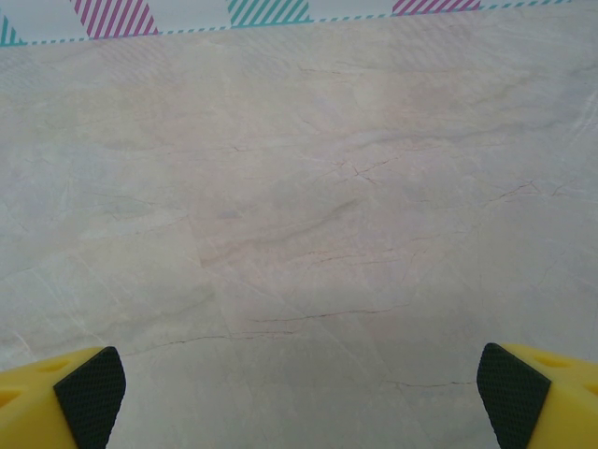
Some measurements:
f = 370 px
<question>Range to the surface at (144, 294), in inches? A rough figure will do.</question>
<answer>8 in</answer>
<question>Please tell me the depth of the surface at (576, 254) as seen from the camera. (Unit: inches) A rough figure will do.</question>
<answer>7 in</answer>
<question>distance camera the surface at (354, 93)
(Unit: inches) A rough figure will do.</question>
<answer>11 in</answer>
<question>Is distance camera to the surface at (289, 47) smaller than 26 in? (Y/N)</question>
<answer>Y</answer>
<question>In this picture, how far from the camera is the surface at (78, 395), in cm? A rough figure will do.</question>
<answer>8 cm</answer>
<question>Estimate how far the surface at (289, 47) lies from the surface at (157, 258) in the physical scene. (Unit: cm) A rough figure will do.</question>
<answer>25 cm</answer>
